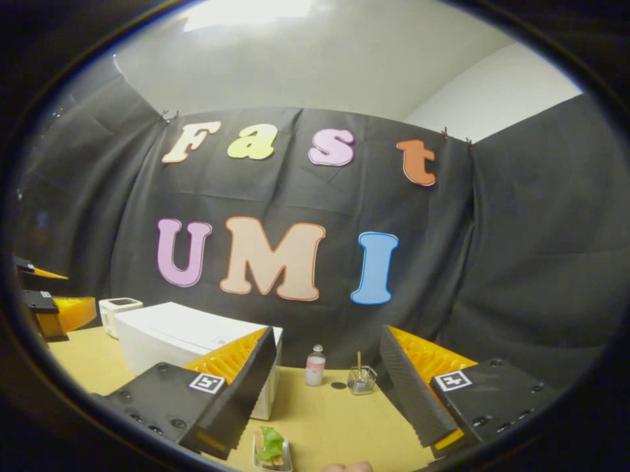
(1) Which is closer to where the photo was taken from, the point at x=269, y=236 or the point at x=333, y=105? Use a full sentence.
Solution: From the camera's viewpoint, the closer of the point at x=269, y=236 and the point at x=333, y=105 is the point at x=269, y=236.
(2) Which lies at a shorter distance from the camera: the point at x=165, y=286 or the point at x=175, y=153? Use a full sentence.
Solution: Comparing the point at x=165, y=286 with the point at x=175, y=153, the nearer to the camera is the point at x=165, y=286.
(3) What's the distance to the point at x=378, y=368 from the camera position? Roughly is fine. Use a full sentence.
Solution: The range from the camera to the point at x=378, y=368 is 31 inches.
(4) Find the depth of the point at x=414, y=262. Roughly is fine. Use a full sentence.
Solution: Looking through the camera, the point at x=414, y=262 is about 35 inches away.
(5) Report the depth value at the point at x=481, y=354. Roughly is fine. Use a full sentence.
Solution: From the lens, the point at x=481, y=354 is about 21 inches away.
